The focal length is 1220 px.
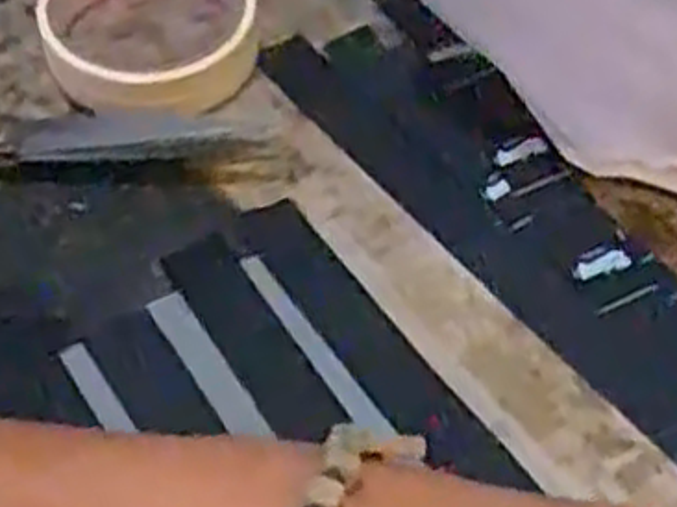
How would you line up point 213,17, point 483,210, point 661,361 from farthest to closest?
point 213,17, point 483,210, point 661,361

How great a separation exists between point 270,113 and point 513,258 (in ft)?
0.40

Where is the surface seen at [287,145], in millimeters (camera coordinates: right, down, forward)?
(-21, -44, 503)

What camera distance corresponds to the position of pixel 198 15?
0.55 metres

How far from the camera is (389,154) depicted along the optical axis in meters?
0.51

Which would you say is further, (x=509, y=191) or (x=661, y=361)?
(x=509, y=191)

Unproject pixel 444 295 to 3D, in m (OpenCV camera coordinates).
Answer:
(0.040, 0.016, 0.462)

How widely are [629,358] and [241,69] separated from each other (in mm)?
201

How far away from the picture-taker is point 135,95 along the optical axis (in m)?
0.50

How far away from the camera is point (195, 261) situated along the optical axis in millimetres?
466

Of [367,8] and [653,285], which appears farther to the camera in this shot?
[367,8]

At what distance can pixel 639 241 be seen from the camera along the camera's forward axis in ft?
1.52

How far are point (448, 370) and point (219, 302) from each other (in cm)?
9.1

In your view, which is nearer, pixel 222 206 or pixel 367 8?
pixel 222 206

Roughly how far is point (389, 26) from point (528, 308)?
15.7 cm

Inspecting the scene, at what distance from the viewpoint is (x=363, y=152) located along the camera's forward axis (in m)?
0.51

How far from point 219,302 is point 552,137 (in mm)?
149

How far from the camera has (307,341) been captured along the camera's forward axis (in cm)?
44.5

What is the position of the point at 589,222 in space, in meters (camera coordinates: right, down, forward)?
(0.097, -0.012, 0.468)

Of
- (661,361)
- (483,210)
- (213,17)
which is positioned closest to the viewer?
(661,361)

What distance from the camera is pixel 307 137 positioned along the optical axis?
0.51 m

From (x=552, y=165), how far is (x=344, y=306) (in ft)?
0.34

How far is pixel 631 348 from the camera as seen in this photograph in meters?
0.44
